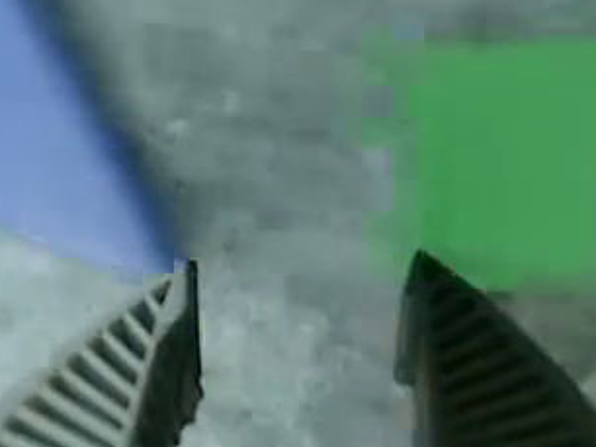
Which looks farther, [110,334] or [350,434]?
[350,434]

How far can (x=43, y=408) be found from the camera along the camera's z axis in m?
0.093

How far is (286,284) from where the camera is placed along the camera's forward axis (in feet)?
0.418

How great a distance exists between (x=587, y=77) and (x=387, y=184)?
3.0 centimetres

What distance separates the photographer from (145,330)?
0.340ft

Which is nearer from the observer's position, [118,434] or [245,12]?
[118,434]

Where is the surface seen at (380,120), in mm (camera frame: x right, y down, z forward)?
(11, -14, 121)

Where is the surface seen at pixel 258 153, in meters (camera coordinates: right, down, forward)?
(-0.005, -0.010, 0.121)

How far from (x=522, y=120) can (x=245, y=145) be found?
37 millimetres

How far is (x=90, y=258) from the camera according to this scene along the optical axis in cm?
11.6

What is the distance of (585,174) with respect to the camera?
0.116 meters

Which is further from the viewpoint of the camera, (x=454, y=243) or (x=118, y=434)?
(x=454, y=243)

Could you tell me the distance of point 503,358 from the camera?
10.2 cm

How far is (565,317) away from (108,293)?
0.066 m

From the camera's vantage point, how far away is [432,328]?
0.107 metres

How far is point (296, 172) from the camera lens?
4.83 inches

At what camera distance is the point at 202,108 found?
0.392 feet

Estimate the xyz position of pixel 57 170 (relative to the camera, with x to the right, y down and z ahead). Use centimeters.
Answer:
(-3.1, -0.7, 11.3)

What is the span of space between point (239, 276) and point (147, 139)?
24 mm

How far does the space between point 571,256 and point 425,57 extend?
0.034 meters
